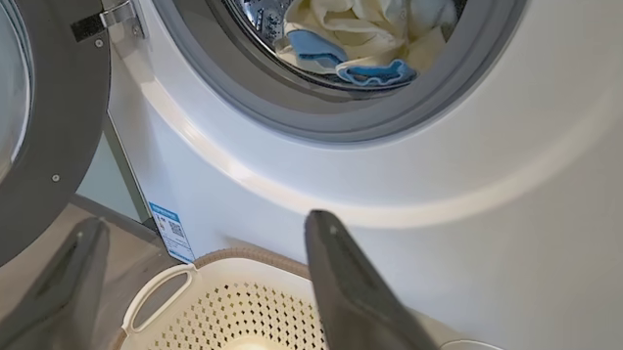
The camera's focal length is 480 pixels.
Give an estimate of the distance between the spot at (289, 59) and the spot at (616, 312). Answer in inches. Reply in plain English.
Answer:
The spot at (289, 59) and the spot at (616, 312) sit about 13.0 inches from each other.
The spot at (368, 156) — depth (inches)? Reply in plain English.
Answer:
The spot at (368, 156) sits 16.4 inches from the camera.
Estimate how far the spot at (368, 156) lies from the spot at (122, 284) in the physical scene. Answer in inches. Reply in plain English.
Answer:
The estimated distance from the spot at (368, 156) to the spot at (122, 284) is 20.5 inches.
Find the real distance, not the image one, between the spot at (487, 273) and the spot at (480, 157). Answer in inches. Reply in plain English.
Answer:
Measured in 3D, the distance from the spot at (487, 273) to the spot at (480, 157) is 3.8 inches.
What's the depth to the spot at (56, 76) (inches)? Reply in plain English.
Answer:
Along the camera's viewing axis, the spot at (56, 76) is 16.4 inches out.
